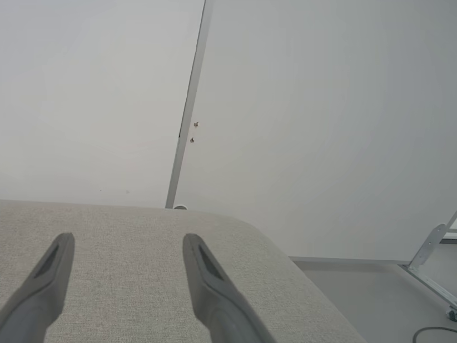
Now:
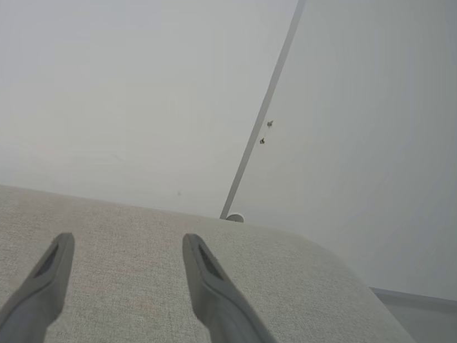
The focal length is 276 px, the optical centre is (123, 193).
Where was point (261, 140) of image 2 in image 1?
[191, 140]
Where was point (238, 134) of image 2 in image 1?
[169, 135]
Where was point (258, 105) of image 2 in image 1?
[181, 110]
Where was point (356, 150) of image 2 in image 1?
[268, 141]
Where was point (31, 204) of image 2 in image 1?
out of view
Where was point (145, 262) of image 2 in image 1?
[92, 243]
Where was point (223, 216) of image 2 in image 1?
[169, 207]
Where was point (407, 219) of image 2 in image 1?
[318, 193]
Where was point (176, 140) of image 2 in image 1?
[118, 145]
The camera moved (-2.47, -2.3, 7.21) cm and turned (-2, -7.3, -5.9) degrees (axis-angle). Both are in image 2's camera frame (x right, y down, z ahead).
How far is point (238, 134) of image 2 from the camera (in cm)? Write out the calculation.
Match in image 1: (169, 135)
Lens distortion: small
With the camera's turn undone = (169, 135) rotated by (2, 7.3, 5.9) degrees = (213, 130)
Shift in x = 213 - 238 = -25 px
Pixels from centre = 213 - 123 = 90 px
Depth = (focal length * move right - pixels from centre * move ahead) / shift = (276 * (-2.47) - 90 * 7.21) / (-25) = (-681.72 - 648.9) / (-25) = -1330.62 / (-25) = 53.2 cm
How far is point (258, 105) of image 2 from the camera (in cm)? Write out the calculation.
Match in image 1: (181, 110)
Lens distortion: small
With the camera's turn undone = (181, 110) rotated by (2, 7.3, 5.9) degrees = (229, 105)
Shift in x = 229 - 258 = -29 px
Pixels from centre = 229 - 123 = 106 px
Depth = (focal length * move right - pixels from centre * move ahead) / shift = (276 * (-2.47) - 106 * 7.21) / (-29) = (-681.72 - 764.26) / (-29) = -1445.98 / (-29) = 49.9 cm
